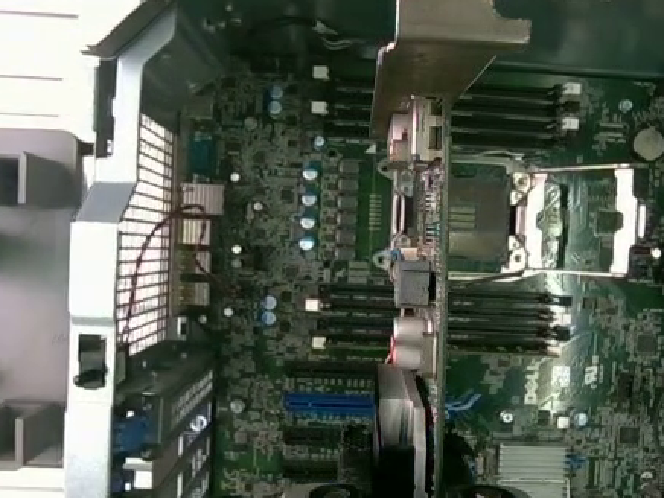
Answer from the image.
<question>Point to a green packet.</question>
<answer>I'd need a view that shows the green packet, and this one doesn't.</answer>
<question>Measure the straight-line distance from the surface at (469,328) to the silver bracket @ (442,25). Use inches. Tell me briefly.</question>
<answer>About 10.7 in.</answer>
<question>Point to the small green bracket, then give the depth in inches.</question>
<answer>I can't spot any small green bracket.</answer>
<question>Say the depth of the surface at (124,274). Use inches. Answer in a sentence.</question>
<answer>Its depth is about 10.2 in.</answer>
